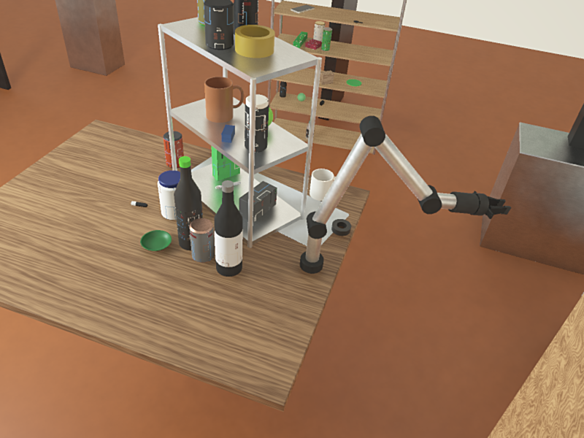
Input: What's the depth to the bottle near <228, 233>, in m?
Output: 1.32 m.
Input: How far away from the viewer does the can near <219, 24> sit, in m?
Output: 1.25 m.
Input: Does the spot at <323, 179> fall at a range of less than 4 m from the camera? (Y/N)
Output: Y.
